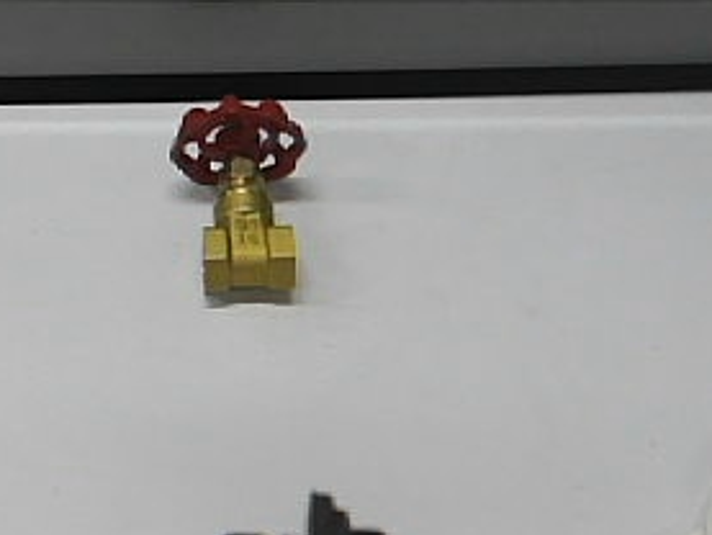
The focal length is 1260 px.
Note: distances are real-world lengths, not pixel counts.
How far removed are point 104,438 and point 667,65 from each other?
31.9 cm

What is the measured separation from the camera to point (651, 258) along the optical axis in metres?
0.501

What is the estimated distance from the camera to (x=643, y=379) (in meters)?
0.455

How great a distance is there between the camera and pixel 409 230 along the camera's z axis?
504 mm

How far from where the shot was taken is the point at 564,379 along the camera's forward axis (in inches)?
17.83

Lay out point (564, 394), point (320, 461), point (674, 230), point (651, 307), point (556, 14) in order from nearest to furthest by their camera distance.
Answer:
point (320, 461) < point (564, 394) < point (651, 307) < point (674, 230) < point (556, 14)

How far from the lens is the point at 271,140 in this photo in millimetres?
494

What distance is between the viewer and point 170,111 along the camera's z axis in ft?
1.799

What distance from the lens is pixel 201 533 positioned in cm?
39.3

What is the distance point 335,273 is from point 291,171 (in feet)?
0.162

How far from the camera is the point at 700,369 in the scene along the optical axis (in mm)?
461

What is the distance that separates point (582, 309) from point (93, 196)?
0.197 m

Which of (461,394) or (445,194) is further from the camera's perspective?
(445,194)

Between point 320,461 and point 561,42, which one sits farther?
point 561,42

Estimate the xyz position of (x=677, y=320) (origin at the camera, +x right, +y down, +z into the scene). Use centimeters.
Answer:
(12.0, 2.0, 47.8)

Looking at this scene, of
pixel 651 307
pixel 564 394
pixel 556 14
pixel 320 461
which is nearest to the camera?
pixel 320 461

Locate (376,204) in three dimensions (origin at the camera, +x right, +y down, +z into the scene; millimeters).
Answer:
(8, -25, 514)

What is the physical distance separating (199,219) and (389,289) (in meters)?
0.082

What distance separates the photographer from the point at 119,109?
0.548m

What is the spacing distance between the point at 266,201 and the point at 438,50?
0.436 feet

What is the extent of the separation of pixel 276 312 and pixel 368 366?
42 mm

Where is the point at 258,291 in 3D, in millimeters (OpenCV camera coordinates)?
(-37, 9, 472)
